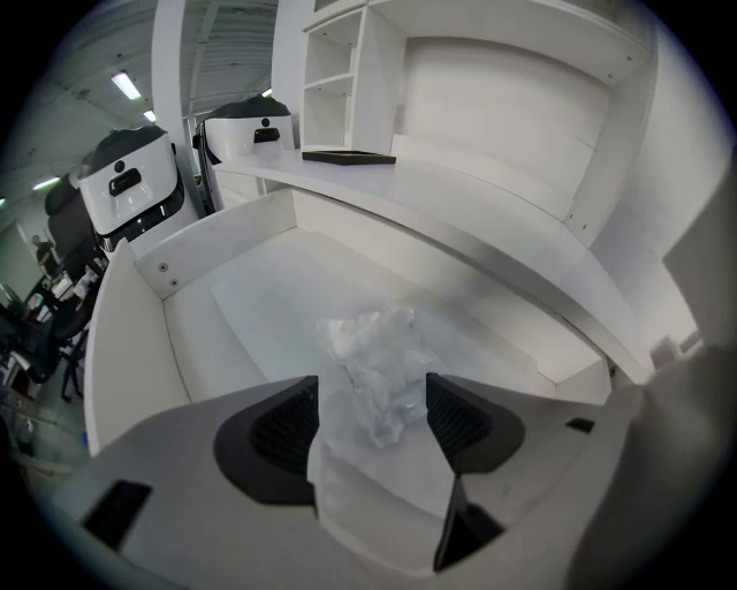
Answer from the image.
Which is the closer of the two, the surface at <417, 320> or the surface at <235, 210>?
[a] the surface at <417, 320>
[b] the surface at <235, 210>
Answer:
a
How far is the surface at <521, 237> from where the picture was taken?
[a] 77 millimeters
[b] 198 millimeters
[c] 124 millimeters
Answer:
c
I'm trying to figure out if the surface at <312, 184> or the surface at <510, 278> is closer to the camera. Which?
[a] the surface at <510, 278>
[b] the surface at <312, 184>
Answer:
a
distance from camera to the surface at <319, 173>?
[a] 287 millimeters
[b] 179 millimeters
Answer:
b
Camera-to-surface at <422, 227> range?
[a] 119 millimeters
[b] 1149 millimeters
[c] 254 millimeters
[d] 540 millimeters
Answer:
a
Work out how far the surface at <417, 320> is from the surface at <422, 227>.
[a] 53 millimeters
[b] 102 millimeters
[c] 193 millimeters
Answer:
b
Quick check: how far is the surface at <235, 210> from the surface at <312, 184>?
[a] 109 millimeters
[b] 162 millimeters
Answer:
b
